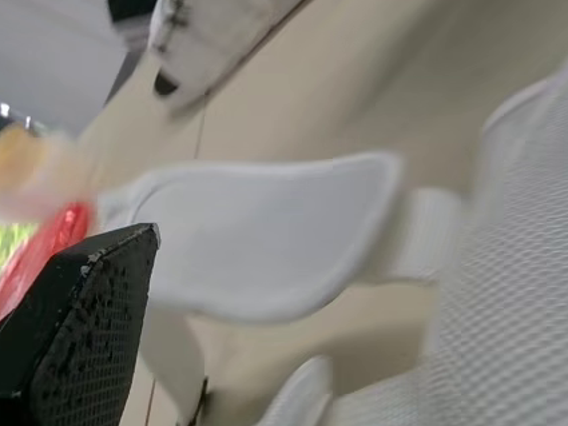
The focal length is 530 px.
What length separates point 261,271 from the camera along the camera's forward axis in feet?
0.426

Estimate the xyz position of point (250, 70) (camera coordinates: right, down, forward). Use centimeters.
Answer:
(-2.5, -10.6, 38.7)

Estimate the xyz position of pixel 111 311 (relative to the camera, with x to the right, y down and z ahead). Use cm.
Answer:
(-2.5, 1.4, 7.7)

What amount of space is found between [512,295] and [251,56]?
353 mm

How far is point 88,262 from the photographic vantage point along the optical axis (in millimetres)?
74

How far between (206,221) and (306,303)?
0.043 m

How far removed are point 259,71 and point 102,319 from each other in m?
0.320

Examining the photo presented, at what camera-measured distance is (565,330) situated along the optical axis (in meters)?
0.073

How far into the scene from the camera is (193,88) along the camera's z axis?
44.2cm

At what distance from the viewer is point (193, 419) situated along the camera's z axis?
203mm

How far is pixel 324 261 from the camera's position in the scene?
12.2 centimetres

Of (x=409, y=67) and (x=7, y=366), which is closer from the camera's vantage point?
(x=7, y=366)

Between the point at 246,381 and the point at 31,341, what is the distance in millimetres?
140

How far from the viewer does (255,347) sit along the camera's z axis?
0.651 ft

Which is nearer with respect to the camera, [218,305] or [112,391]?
[112,391]

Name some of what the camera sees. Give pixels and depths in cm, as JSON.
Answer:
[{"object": "strap", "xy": [262, 235], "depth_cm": 13.6}]

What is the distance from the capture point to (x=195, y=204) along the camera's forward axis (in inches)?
6.14

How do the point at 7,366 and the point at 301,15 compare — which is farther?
the point at 301,15
